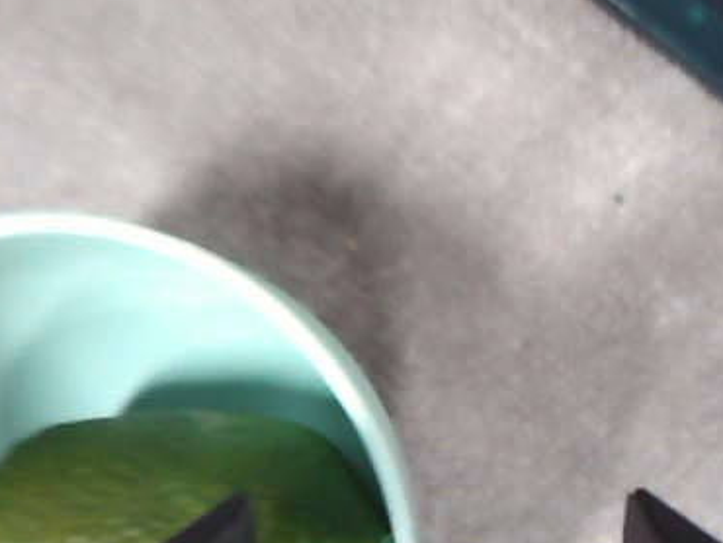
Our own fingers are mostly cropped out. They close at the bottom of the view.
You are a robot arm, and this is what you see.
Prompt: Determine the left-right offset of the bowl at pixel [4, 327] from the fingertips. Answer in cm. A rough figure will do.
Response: left by 9 centimeters

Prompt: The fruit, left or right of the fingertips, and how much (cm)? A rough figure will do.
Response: left by 6 centimeters

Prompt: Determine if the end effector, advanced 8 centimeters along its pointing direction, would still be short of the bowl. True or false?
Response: false

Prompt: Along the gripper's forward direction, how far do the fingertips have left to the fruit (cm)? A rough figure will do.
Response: 3 centimeters

